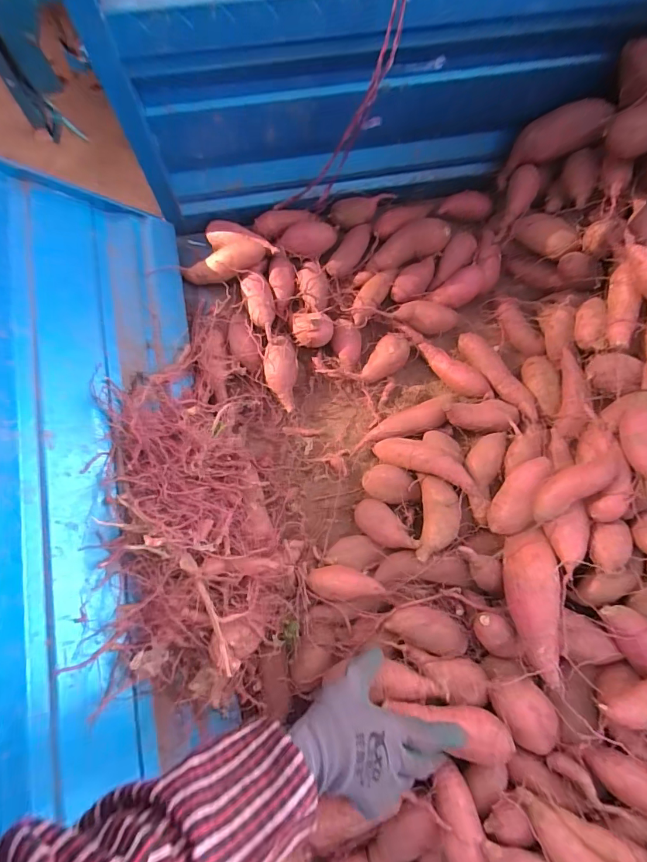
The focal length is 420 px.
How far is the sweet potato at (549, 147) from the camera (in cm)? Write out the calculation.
Edge pixels: (506, 159), (613, 108)
True span ≈ 17.1 cm
Apparent span = √((613 - 506)² + (159 - 108)²) = 119 px
Depth = focal length · true span / apparent span = 420 · 17.1 / 119 = 60.4 cm
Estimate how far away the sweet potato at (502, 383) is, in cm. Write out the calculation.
Edge pixels: (460, 334), (538, 418)
True span ≈ 16.6 cm
Apparent span = √((538 - 460)² + (418 - 334)²) = 115 px
Depth = focal length · true span / apparent span = 420 · 16.6 / 115 = 60.6 cm
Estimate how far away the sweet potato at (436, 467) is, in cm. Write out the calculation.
Edge pixels: (372, 449), (484, 495)
True span ≈ 16.1 cm
Apparent span = √((484 - 372)² + (495 - 449)²) = 121 px
Depth = focal length · true span / apparent span = 420 · 16.1 / 121 = 55.9 cm
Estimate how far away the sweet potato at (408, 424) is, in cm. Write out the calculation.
Edge pixels: (352, 453), (452, 399)
True span ≈ 16.0 cm
Apparent span = √((452 - 352)² + (453 - 399)²) = 114 px
Depth = focal length · true span / apparent span = 420 · 16.0 / 114 = 58.9 cm
